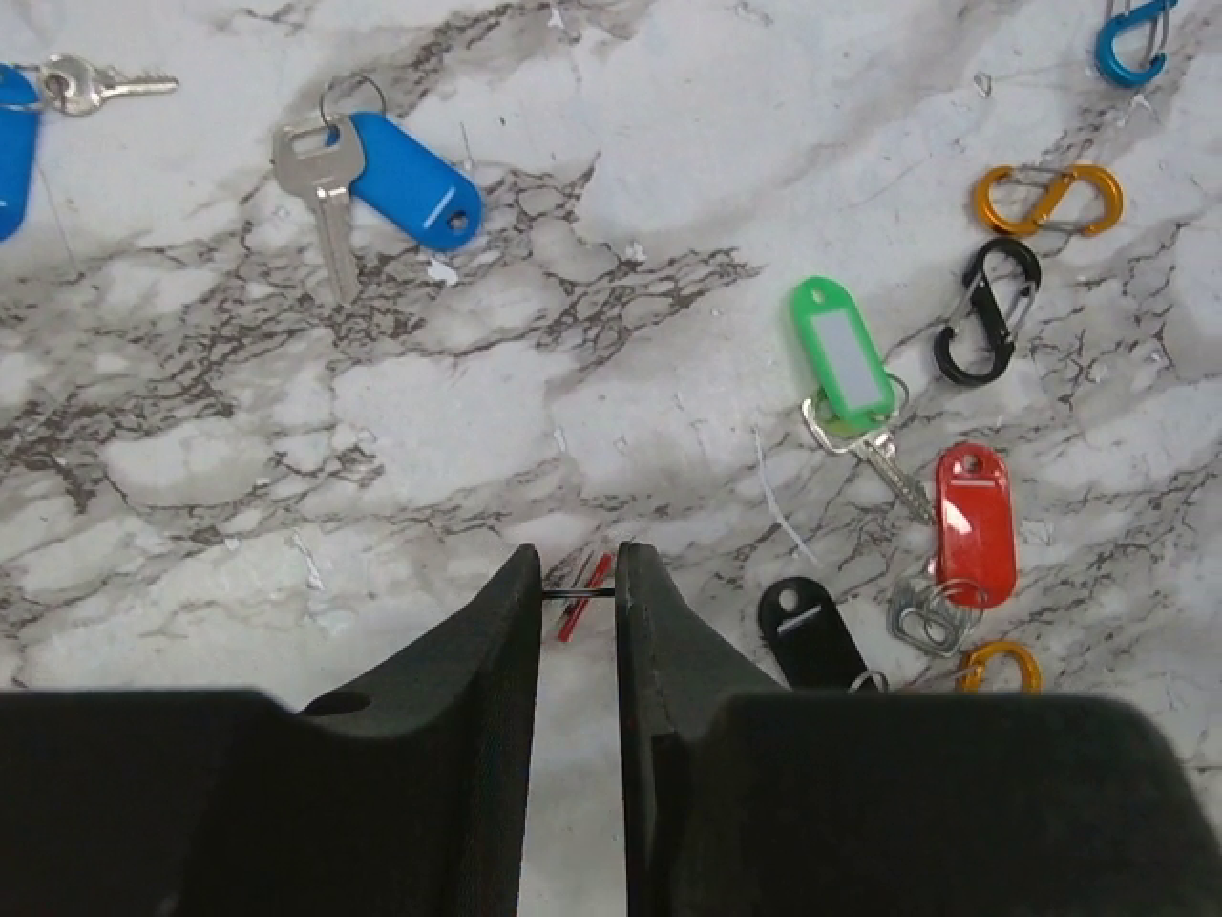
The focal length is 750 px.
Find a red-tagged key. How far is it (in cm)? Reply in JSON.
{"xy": [978, 564], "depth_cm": 21.7}
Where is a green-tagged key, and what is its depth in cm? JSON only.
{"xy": [833, 335], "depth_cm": 21.7}
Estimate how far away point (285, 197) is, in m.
0.205
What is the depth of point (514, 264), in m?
0.212
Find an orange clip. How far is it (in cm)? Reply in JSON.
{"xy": [1096, 176], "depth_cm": 23.8}
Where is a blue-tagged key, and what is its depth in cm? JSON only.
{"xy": [405, 182], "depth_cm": 20.5}
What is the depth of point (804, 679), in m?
0.207
